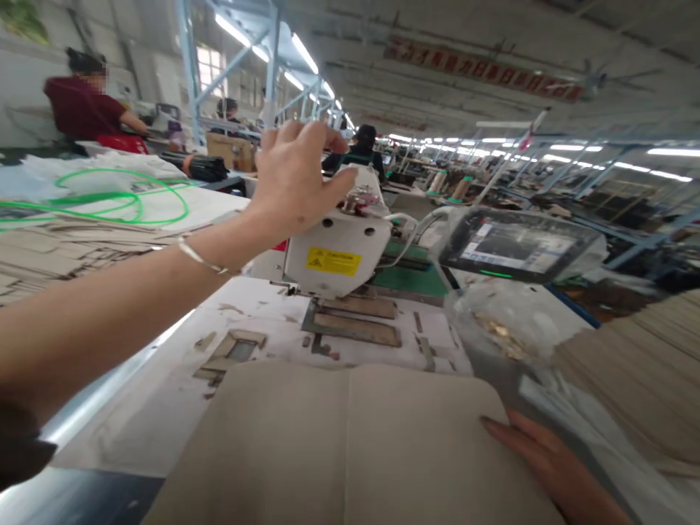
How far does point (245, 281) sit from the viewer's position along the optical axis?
1.487 feet

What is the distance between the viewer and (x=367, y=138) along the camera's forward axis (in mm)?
1955

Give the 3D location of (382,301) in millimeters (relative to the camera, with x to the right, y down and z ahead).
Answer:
(64, 104, 467)

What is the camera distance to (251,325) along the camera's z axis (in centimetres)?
36.3

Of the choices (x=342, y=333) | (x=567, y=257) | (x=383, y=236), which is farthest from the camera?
(x=567, y=257)

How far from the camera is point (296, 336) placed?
0.36 meters

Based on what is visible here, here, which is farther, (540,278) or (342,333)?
(540,278)

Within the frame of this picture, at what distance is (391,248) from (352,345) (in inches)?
20.36

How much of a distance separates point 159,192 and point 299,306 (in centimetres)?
76.3

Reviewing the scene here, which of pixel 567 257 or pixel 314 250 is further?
pixel 567 257

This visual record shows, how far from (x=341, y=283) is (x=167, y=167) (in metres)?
1.24

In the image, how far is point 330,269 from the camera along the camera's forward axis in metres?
0.29

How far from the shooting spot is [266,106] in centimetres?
170.9

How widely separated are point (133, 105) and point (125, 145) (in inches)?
34.62

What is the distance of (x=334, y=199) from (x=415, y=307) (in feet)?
1.31

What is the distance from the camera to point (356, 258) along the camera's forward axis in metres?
0.28

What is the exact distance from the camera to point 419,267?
2.112 feet

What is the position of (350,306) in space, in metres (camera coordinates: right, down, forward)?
(-0.001, 0.109, 0.435)

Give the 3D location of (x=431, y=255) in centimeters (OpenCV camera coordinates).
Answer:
(14.8, -1.6, 43.9)

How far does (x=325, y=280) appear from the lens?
0.30 meters

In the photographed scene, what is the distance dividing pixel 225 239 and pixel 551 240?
479mm

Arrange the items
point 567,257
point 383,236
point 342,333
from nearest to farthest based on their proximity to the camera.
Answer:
point 383,236 → point 342,333 → point 567,257
